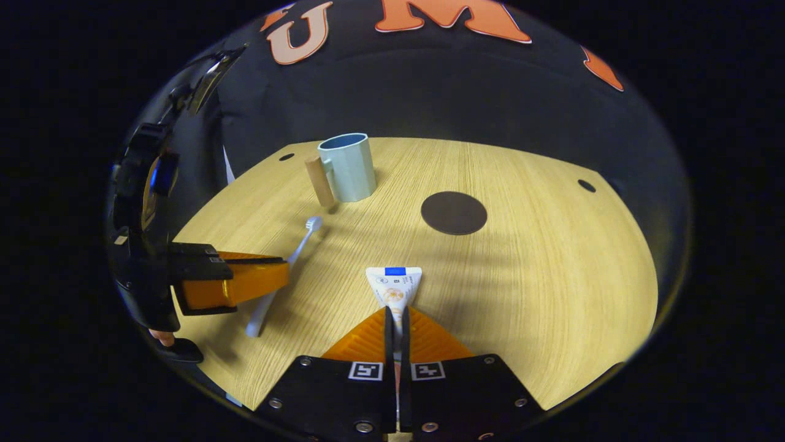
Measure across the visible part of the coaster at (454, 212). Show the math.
Actual size ≈ 8.7 cm
Opposite edges: (420, 209), (487, 217)
Size in pixels = √((487 − 420)² + (217 − 209)²) = 67 px
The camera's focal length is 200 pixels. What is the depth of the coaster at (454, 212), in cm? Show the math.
Depth = focal length × actual size ÷ size in pixels = 200 × 8.7 ÷ 67 = 26.0 cm
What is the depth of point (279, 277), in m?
0.15
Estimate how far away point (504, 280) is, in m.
0.16
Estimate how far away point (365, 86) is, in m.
0.38
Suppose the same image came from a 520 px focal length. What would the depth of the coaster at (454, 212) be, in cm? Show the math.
Depth = focal length × actual size ÷ size in pixels = 520 × 8.7 ÷ 67 = 67.5 cm
